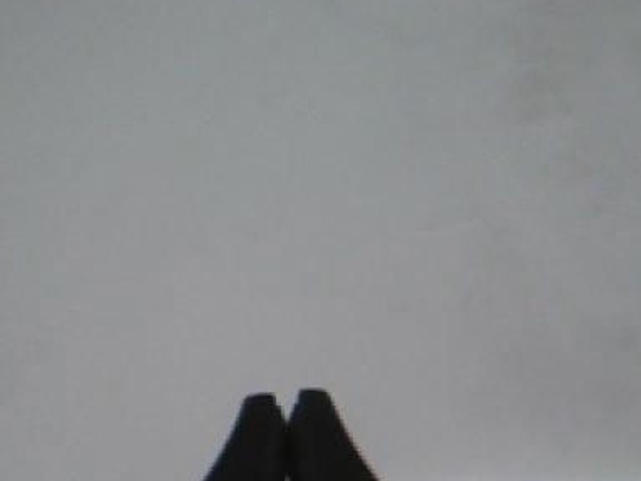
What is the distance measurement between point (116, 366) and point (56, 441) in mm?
38

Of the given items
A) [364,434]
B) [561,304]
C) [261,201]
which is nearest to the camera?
[364,434]

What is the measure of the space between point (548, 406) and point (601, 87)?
0.688 feet

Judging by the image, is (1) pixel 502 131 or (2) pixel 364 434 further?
(1) pixel 502 131

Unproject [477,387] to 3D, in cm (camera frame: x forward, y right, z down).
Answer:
(30.8, 5.8, 5.5)

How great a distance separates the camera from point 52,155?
45.6 centimetres

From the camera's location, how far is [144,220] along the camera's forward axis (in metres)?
0.405

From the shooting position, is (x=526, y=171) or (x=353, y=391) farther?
(x=526, y=171)

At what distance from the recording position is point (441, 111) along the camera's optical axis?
443 mm

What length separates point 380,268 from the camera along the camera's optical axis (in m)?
0.360

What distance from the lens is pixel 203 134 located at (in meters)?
0.454

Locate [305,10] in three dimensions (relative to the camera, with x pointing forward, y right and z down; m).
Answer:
(0.544, -0.010, -0.153)

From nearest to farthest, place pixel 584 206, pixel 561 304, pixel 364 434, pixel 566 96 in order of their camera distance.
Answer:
pixel 364 434, pixel 561 304, pixel 584 206, pixel 566 96

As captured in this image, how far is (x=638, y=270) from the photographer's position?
34.1cm

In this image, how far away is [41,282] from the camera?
1.248ft

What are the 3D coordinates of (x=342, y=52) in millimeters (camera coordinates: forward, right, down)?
(499, 13, -114)

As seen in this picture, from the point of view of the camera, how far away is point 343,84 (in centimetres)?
47.4

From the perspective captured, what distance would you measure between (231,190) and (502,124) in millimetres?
144

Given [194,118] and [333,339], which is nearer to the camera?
[333,339]

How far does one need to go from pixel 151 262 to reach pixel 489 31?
254mm

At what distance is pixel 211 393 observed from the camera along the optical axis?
1.055 ft

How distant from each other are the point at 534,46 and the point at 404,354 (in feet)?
0.786

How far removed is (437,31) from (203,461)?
0.315 m
